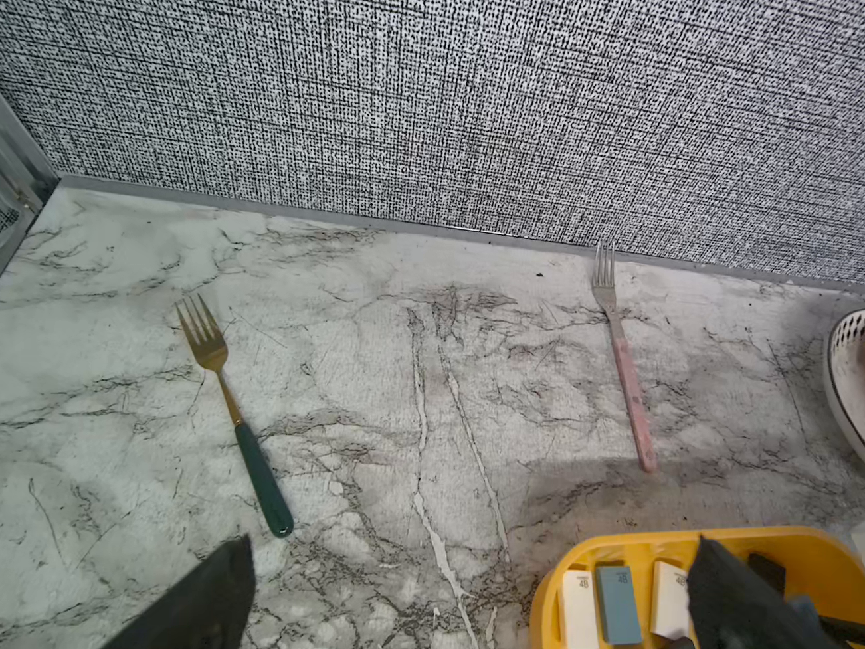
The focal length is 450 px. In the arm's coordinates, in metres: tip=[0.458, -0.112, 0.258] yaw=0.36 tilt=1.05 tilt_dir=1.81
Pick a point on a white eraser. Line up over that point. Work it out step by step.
White eraser: at (670, 618)
Where the gripper would land: (389, 593)
Gap right in the picture ≈ 0.036 m
Gap up in the picture ≈ -0.009 m
Picture right, in the arm's axes = (cos(yaw), sin(yaw)) = (cos(0.36), sin(0.36)) = (0.936, 0.352)
Picture up, in the arm's axes = (-sin(yaw), cos(yaw)) = (-0.352, 0.936)
Move = gap right * picture right + gap up * picture up = 0.036 * (0.936, 0.352) + (-0.009) * (-0.352, 0.936) = (0.037, 0.004) m
Target = tip + move = (0.458, -0.112) + (0.037, 0.004) = (0.495, -0.108) m
Distance to move = sqrt(0.037^2 + 0.004^2) = 0.037 m
Already lined up (within 0.02 m)? 0.037 >= 0.02, so no
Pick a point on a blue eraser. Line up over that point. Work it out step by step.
Blue eraser: at (617, 606)
Where the gripper would land: (389, 593)
Gap right in the picture ≈ 0.154 m
Gap up in the picture ≈ -0.007 m
Picture right, in the arm's axes = (cos(yaw), sin(yaw)) = (cos(0.36), sin(0.36)) = (0.936, 0.352)
Picture up, in the arm's axes = (-sin(yaw), cos(yaw)) = (-0.352, 0.936)
Move = gap right * picture right + gap up * picture up = 0.154 * (0.936, 0.352) + (-0.007) * (-0.352, 0.936) = (0.147, 0.048) m
Target = tip + move = (0.458, -0.112) + (0.147, 0.048) = (0.605, -0.064) m
Distance to move = sqrt(0.147^2 + 0.048^2) = 0.155 m
Already lined up (within 0.02 m)? 0.155 >= 0.02, so no
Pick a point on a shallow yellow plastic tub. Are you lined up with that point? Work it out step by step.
Shallow yellow plastic tub: at (826, 570)
Where the gripper would land: (389, 593)
Gap right in the picture ≈ 0.300 m
Gap up in the picture ≈ 0.012 m
Picture right, in the arm's axes = (cos(yaw), sin(yaw)) = (cos(0.36), sin(0.36)) = (0.936, 0.352)
Picture up, in the arm's axes = (-sin(yaw), cos(yaw)) = (-0.352, 0.936)
Move = gap right * picture right + gap up * picture up = 0.300 * (0.936, 0.352) + 0.012 * (-0.352, 0.936) = (0.277, 0.117) m
Target = tip + move = (0.458, -0.112) + (0.277, 0.117) = (0.735, 0.005) m
Distance to move = sqrt(0.277^2 + 0.117^2) = 0.301 m
Lined up (within 0.02 m)? 0.301 >= 0.02, so no
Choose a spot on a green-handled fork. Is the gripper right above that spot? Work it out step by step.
Green-handled fork: at (201, 327)
Where the gripper would land: (389, 593)
Gap right in the picture ≈ -0.165 m
Gap up in the picture ≈ 0.172 m
Picture right, in the arm's axes = (cos(yaw), sin(yaw)) = (cos(0.36), sin(0.36)) = (0.936, 0.352)
Picture up, in the arm's axes = (-sin(yaw), cos(yaw)) = (-0.352, 0.936)
Move = gap right * picture right + gap up * picture up = -0.165 * (0.936, 0.352) + 0.172 * (-0.352, 0.936) = (-0.215, 0.103) m
Target = tip + move = (0.458, -0.112) + (-0.215, 0.103) = (0.243, -0.009) m
Distance to move = sqrt((-0.215)^2 + 0.103^2) = 0.238 m
Lined up (within 0.02 m)? 0.238 >= 0.02, so no
